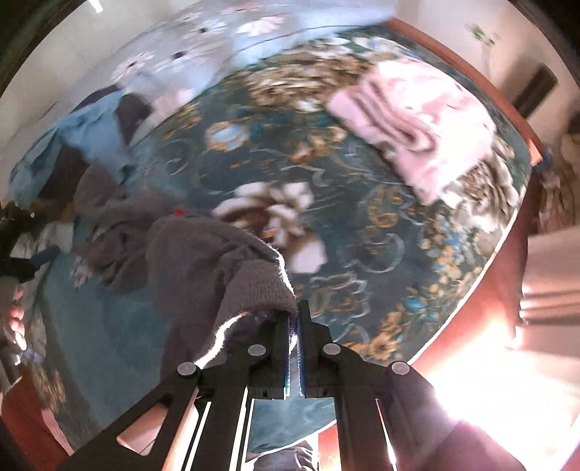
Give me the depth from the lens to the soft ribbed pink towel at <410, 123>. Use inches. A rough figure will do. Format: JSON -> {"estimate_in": 9}
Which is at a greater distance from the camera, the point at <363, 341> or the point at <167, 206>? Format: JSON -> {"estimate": "point at <167, 206>"}
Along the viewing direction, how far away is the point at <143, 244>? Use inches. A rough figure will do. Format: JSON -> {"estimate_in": 12}
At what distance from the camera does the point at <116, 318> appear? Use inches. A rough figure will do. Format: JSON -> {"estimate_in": 11}
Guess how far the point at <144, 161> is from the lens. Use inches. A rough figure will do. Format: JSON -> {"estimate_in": 13}
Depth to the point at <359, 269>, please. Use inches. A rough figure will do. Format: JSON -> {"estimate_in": 11}
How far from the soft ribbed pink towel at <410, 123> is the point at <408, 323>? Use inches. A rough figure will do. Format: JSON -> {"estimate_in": 11}
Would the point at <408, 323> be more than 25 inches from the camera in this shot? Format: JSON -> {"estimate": false}
